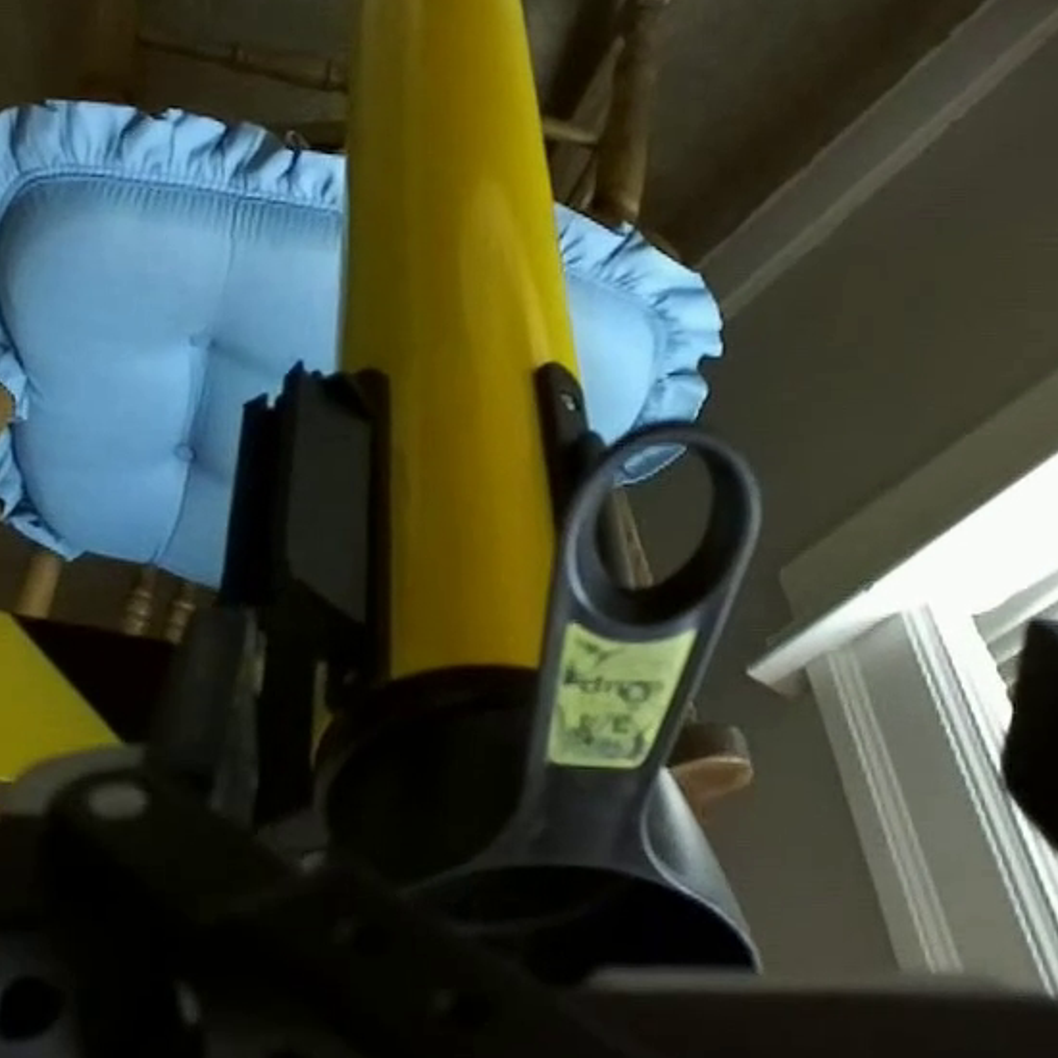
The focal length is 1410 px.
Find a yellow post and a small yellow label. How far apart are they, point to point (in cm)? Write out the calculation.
Yellow post: pixel (456, 326), depth ≈ 33.2 cm
Small yellow label: pixel (620, 681), depth ≈ 19.2 cm
Gap in the image plane ≈ 6.9 cm
Depth gap = 33.2 - 19.2 = 14.0 cm
Straight-line distance = √(gap in the image plane² + depth gap²) = √(6.9² + 14.0²) = 15.6 cm
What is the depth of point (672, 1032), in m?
0.091
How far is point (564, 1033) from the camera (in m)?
0.082
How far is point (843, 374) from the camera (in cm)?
115.9
